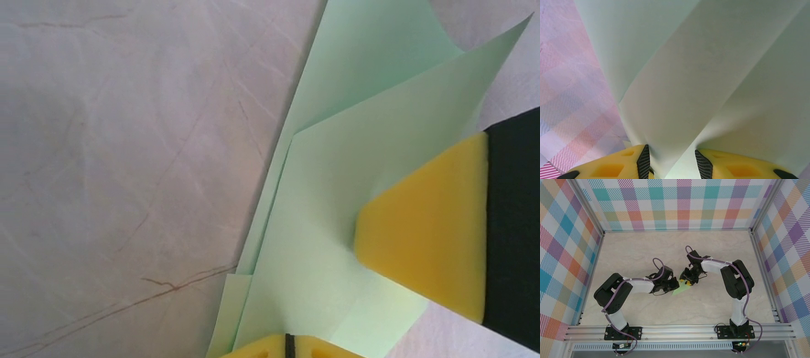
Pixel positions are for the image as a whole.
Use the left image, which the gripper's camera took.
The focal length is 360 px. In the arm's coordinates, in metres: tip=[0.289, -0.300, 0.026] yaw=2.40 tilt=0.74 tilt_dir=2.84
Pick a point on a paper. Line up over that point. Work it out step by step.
Paper: pixel (366, 153)
Where the gripper would land: (270, 343)
Gap right in the image ≈ 0.036 m
Gap up in the image ≈ 0.052 m
Image right, in the arm's axes = (cos(yaw), sin(yaw)) = (cos(2.40), sin(2.40)) = (-0.737, 0.675)
Image up, in the arm's axes = (-sin(yaw), cos(yaw)) = (-0.675, -0.737)
Move = gap right × image right + gap up × image up = 0.036 × (-0.737, 0.675) + 0.052 × (-0.675, -0.737) = (-0.062, -0.014) m
Target = tip + move = (0.289, -0.300) + (-0.062, -0.014) = (0.227, -0.314) m
Distance to move = √((-0.062)² + (-0.014)²) = 0.064 m
Lined up already (within 0.02 m)? 0.064 ≥ 0.02, so no
